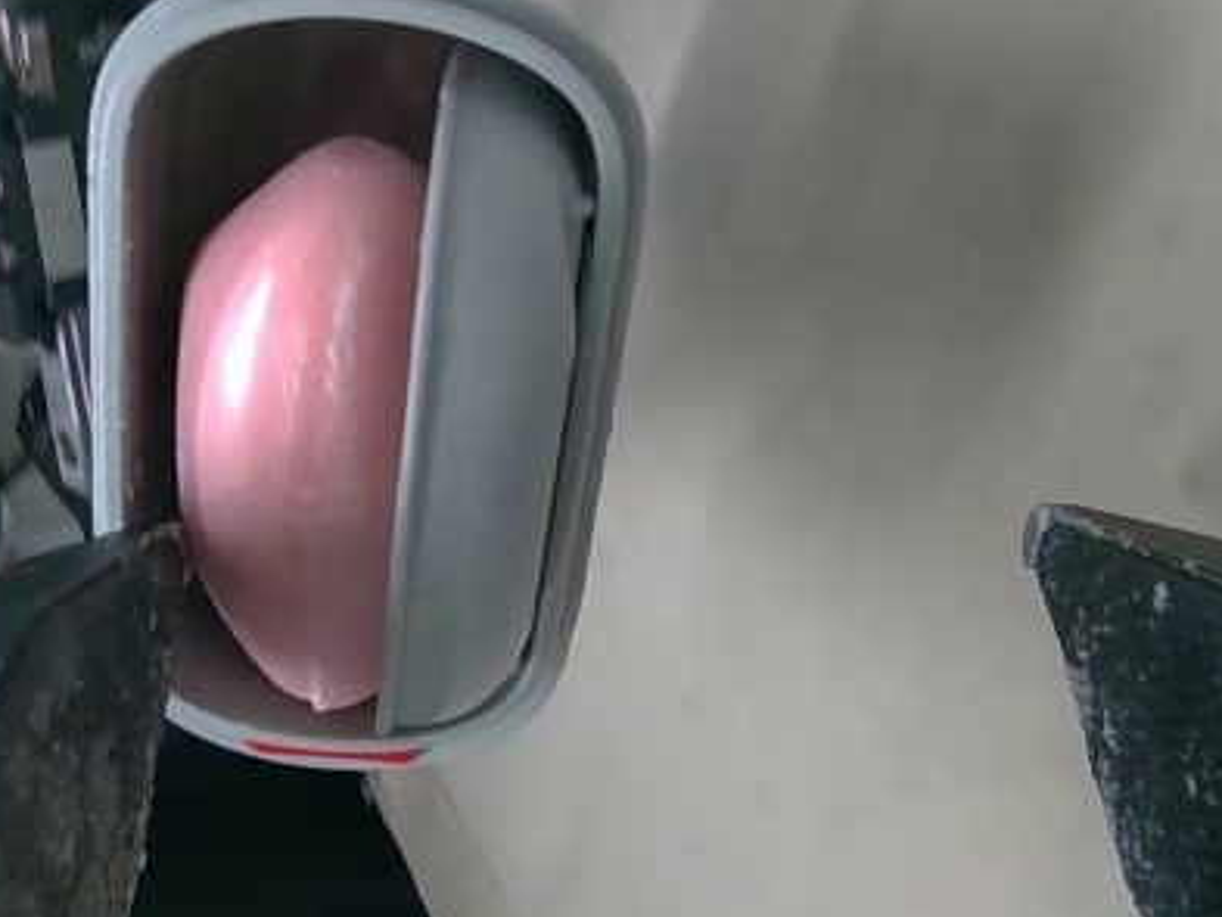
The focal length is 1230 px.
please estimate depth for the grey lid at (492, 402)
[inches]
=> 3.5
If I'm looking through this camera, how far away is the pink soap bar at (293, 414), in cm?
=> 8.9
